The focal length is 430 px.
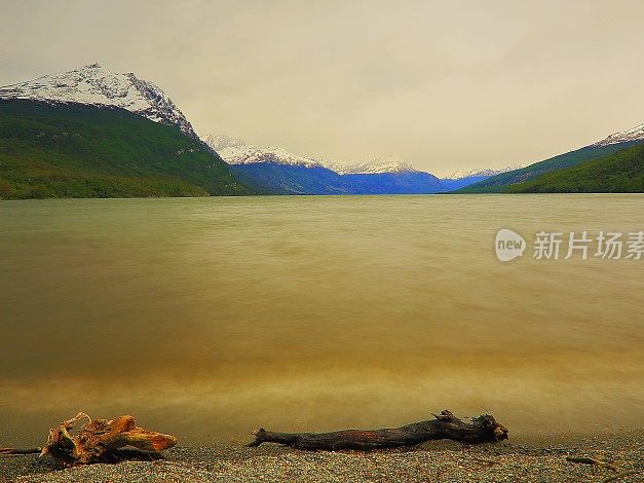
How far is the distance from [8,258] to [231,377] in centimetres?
3075

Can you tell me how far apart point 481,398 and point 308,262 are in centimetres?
2370

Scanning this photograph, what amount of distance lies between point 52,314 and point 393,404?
15.2 m

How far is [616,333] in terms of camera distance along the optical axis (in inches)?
611

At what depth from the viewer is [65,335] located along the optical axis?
49.8 feet

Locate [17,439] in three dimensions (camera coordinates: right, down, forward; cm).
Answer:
(-605, 394, 836)

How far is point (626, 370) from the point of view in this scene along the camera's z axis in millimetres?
12239

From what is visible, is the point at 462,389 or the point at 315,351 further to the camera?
the point at 315,351

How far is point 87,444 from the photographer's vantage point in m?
7.25

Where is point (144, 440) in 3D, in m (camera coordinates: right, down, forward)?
(-3.15, 3.52, 7.50)

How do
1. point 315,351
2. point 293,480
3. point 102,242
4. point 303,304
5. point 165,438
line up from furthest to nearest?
point 102,242, point 303,304, point 315,351, point 165,438, point 293,480

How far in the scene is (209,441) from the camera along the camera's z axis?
844 cm

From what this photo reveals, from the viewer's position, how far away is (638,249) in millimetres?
38180

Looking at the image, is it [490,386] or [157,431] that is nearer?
[157,431]

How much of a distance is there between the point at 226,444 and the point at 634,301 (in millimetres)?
19938

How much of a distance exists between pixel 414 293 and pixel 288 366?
11715mm

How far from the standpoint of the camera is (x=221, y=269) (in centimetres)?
3043

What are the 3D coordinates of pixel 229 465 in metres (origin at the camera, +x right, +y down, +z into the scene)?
(-1.50, 3.63, 6.90)

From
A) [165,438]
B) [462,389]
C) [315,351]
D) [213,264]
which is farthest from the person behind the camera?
[213,264]

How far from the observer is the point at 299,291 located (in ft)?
77.4

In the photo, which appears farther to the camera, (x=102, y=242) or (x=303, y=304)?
(x=102, y=242)

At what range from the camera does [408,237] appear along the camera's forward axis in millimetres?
51477

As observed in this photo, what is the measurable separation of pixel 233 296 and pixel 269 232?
125 feet
